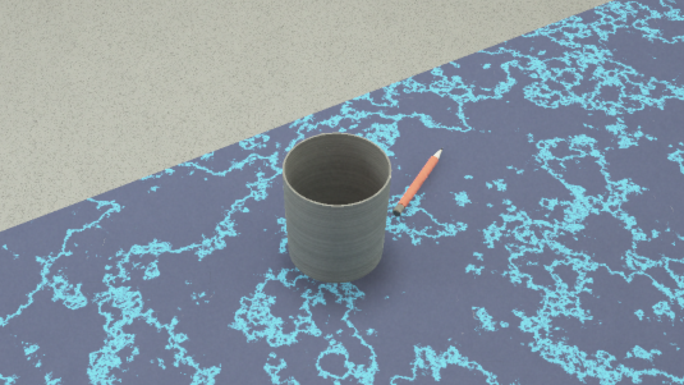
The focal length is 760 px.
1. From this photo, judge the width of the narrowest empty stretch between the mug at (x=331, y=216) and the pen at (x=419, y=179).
Around 1.0 in
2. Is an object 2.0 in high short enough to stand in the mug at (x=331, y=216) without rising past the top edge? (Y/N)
Y
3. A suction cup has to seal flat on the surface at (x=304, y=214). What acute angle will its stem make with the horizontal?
Around 0 deg
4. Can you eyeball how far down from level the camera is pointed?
Around 44 deg
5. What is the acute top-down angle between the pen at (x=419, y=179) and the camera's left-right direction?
Around 61 deg
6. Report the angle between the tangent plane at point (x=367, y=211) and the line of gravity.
Around 0 deg
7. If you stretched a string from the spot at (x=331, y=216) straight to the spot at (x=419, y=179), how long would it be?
Around 7.5 in
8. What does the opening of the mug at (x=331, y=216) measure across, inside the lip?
Around 3.8 in
